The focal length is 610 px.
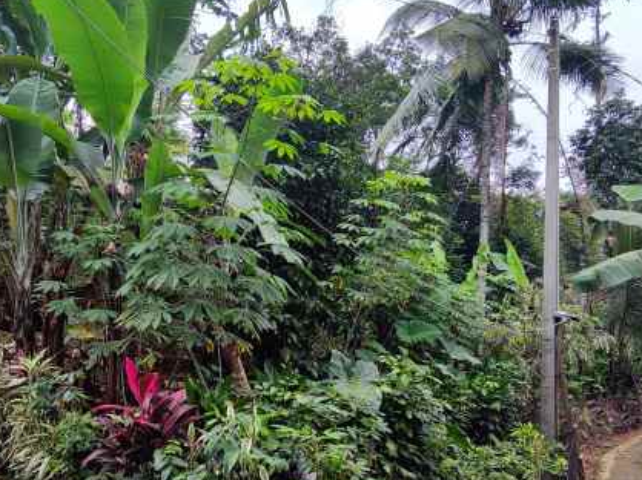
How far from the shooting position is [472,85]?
15729 mm

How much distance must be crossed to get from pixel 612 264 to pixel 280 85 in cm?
344

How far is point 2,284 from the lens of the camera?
5.89m

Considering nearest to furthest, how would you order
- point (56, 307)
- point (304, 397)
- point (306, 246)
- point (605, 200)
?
point (304, 397), point (56, 307), point (306, 246), point (605, 200)

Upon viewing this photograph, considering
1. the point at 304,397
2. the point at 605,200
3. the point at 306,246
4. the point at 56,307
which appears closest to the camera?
the point at 304,397

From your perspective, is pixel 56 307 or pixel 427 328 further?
pixel 427 328

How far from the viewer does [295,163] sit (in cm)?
572

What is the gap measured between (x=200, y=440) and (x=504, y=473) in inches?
135

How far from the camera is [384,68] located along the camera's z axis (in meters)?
17.3

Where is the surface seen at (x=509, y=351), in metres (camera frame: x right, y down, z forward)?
(2.46, 1.50, 8.27)

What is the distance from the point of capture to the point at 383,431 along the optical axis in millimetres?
3774

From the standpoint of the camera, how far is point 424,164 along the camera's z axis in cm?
1829

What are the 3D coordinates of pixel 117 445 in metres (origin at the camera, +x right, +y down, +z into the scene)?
(-1.24, 1.25, 3.55)

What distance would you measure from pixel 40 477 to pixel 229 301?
1.73 metres

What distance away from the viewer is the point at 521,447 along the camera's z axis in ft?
21.1

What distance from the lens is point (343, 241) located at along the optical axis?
5.18m

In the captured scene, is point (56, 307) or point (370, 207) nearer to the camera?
point (56, 307)

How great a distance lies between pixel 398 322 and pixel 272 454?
302cm

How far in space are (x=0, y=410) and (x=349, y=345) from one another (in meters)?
2.96

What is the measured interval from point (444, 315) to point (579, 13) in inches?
243

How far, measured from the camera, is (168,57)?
4754mm

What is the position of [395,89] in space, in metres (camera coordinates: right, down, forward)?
(1.88, -3.89, 16.41)
